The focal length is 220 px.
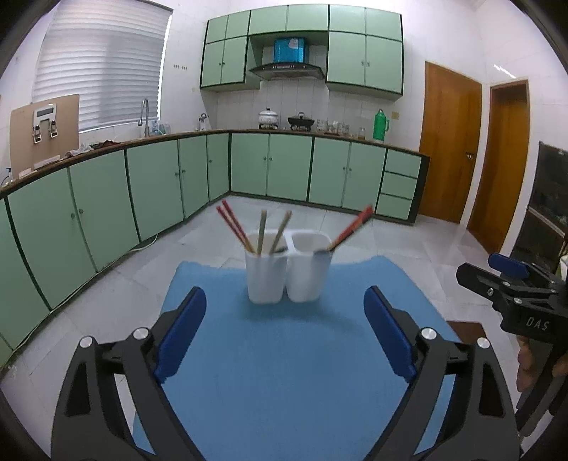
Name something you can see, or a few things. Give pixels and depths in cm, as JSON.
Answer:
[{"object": "white plastic two-compartment utensil holder", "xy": [289, 273], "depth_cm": 37.4}, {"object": "blue cloth mat", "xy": [284, 372], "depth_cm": 26.7}, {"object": "tiled floor", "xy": [391, 241], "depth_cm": 173.7}]

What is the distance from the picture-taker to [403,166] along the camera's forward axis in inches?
72.63

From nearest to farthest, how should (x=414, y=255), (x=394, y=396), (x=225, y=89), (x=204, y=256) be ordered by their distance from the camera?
(x=394, y=396) → (x=204, y=256) → (x=414, y=255) → (x=225, y=89)

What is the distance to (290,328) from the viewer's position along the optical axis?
34.5 cm

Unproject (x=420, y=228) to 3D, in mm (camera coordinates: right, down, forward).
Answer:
(1474, -40, 2057)

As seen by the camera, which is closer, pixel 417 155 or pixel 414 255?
pixel 414 255

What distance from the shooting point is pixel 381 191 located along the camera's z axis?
6.644 ft

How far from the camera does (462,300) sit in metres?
1.06

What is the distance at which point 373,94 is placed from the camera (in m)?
1.90

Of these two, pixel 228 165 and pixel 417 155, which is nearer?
pixel 417 155

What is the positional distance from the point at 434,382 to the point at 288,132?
7.417ft

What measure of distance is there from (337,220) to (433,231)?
1.15 meters

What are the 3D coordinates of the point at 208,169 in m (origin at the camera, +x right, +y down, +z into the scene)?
(-0.758, -0.618, 2.001)

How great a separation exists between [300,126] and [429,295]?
6.719ft

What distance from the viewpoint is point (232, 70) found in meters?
1.97

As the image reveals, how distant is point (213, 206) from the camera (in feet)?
7.18

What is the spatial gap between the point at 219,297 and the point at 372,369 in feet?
1.00

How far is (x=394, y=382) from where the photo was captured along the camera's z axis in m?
0.24
